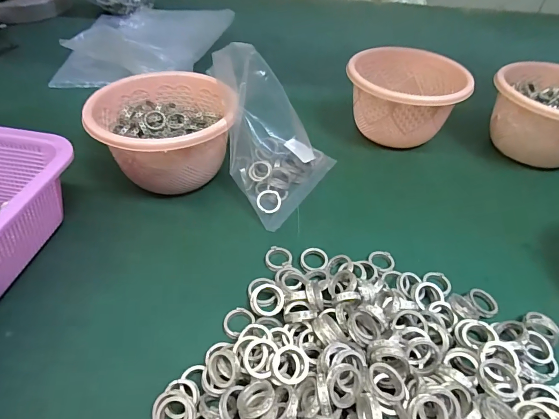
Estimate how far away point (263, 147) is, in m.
0.33
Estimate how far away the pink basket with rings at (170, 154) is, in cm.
39.7
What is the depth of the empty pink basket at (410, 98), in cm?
47.6
